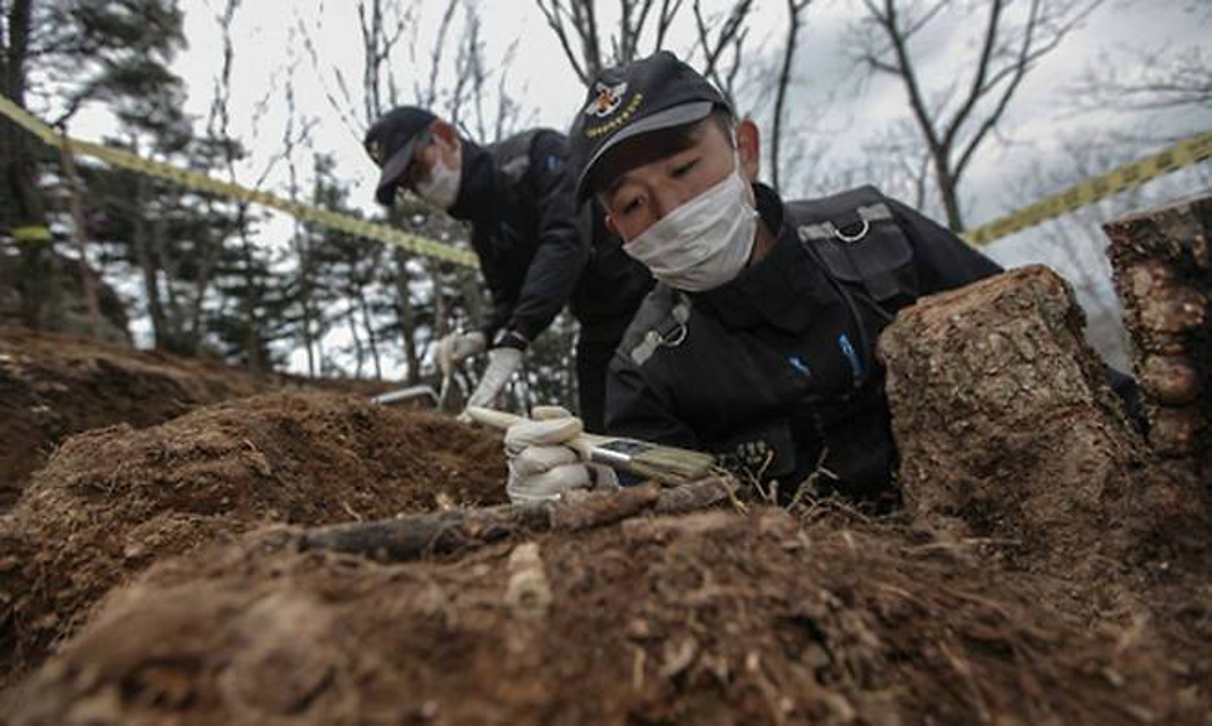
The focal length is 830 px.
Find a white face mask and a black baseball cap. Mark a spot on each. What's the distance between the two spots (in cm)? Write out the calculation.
White face mask: at (700, 238), depth ≈ 87.4 cm
Black baseball cap: at (638, 107), depth ≈ 88.0 cm
Difference across the image ≈ 15.5 cm
Depth difference = 88.0 - 87.4 = 0.6 cm
Distance = sqrt(difference across the image^2 + depth difference^2) = sqrt(15.5^2 + 0.6^2) = 15.5 cm
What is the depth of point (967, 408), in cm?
63.3
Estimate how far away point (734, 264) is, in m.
0.895
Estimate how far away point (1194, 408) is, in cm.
54.7
